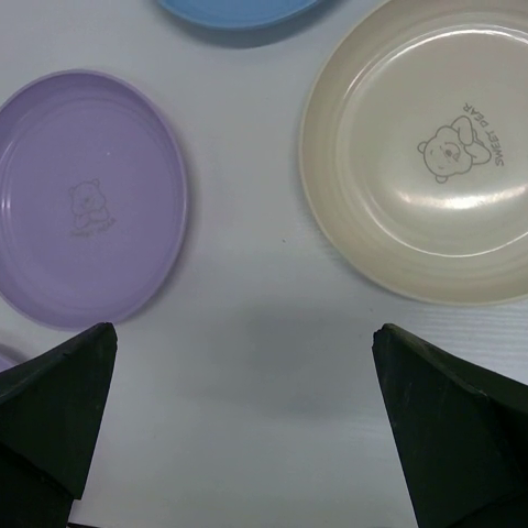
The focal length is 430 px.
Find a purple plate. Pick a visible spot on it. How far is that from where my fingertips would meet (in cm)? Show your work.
Where the fingertips would meet: pixel (242, 332), depth ≈ 14.9 cm
Purple plate: pixel (78, 180), depth ≈ 35.0 cm
Forward = object depth − fingertip depth = 35.0 − 14.9 = 20.1 cm
Right of the fingertips ≈ -13.7 cm
Down from the fingertips ≈ -9.3 cm
Straight-line distance = √(forward² + right² + down²) = √(20.1² + (-13.7)² + (-9.3)²) = 26.0 cm
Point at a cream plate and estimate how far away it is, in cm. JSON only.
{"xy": [447, 145], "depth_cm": 27.5}
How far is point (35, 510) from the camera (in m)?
0.093
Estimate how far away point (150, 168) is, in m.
0.331
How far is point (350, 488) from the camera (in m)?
0.305
